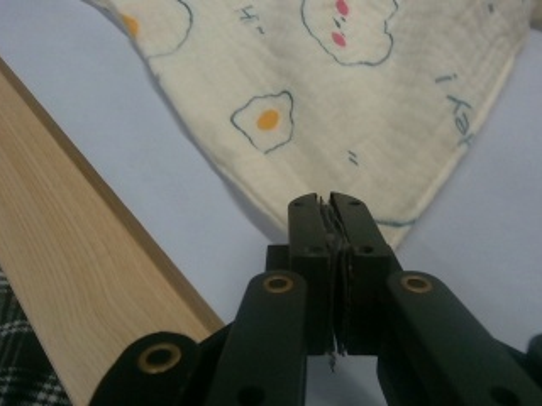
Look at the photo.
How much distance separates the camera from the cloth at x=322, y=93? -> Somewhere near 16.3 centimeters.
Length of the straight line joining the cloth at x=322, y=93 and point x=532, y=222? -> Around 9.9 centimeters, point to point.
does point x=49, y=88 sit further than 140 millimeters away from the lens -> yep
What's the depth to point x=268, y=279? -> It's roughly 7.4 centimeters from the lens.
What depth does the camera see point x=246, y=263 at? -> Estimated at 12.7 centimeters.
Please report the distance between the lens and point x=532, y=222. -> It's about 13.2 centimeters away.
